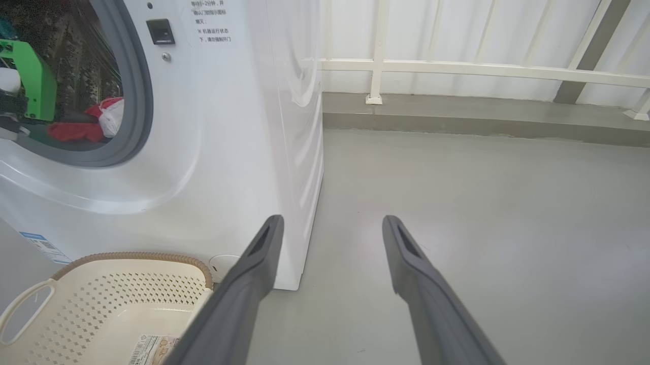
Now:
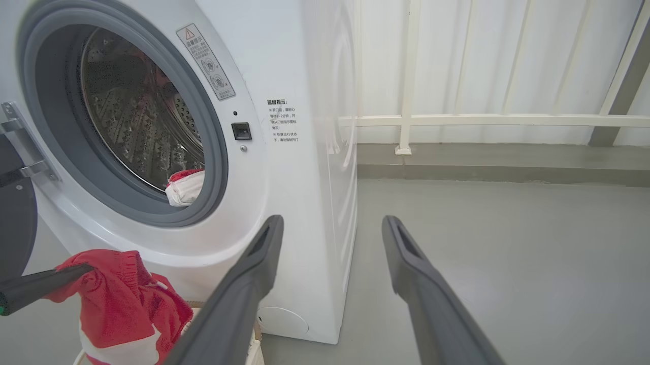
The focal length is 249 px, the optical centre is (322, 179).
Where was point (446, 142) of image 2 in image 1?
[418, 93]
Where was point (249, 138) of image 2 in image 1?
[171, 41]
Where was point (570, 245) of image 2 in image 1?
[527, 194]
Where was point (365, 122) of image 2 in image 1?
[335, 66]
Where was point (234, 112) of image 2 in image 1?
[149, 5]
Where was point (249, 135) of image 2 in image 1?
[170, 37]
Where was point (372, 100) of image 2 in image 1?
[343, 41]
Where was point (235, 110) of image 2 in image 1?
[150, 2]
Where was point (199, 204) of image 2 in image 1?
[123, 136]
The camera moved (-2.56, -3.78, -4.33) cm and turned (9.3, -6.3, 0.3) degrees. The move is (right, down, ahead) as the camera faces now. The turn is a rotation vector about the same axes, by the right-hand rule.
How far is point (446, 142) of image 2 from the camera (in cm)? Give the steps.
Same point in image 1: (418, 93)
Lens distortion: small
Corrected for the turn = (418, 93) rotated by (-9.3, 6.3, -0.3) degrees = (446, 133)
Parallax in y = 133 − 142 = -9 px, too small to triangulate
Depth ≈ 117.2 cm
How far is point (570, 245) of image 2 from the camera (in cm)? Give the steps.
Same point in image 1: (527, 194)
Lens distortion: too large to triangulate
Depth ≈ 64.4 cm
